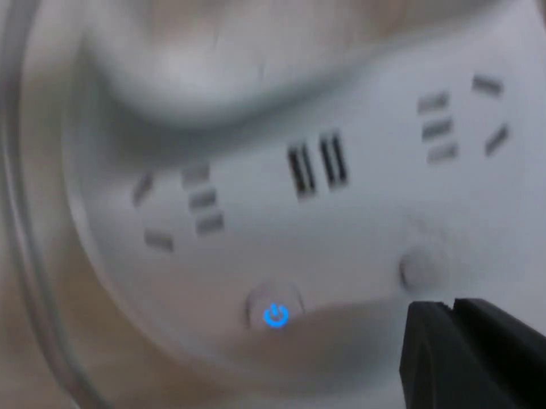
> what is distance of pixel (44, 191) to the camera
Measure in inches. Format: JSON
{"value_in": 6.2}
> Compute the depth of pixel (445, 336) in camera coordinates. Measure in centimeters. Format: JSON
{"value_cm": 9.9}
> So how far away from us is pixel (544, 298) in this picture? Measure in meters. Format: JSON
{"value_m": 0.172}
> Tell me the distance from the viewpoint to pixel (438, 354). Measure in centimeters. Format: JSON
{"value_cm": 9.3}
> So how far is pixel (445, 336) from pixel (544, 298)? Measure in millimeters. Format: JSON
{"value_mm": 92}
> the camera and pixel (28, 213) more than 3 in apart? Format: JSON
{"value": true}
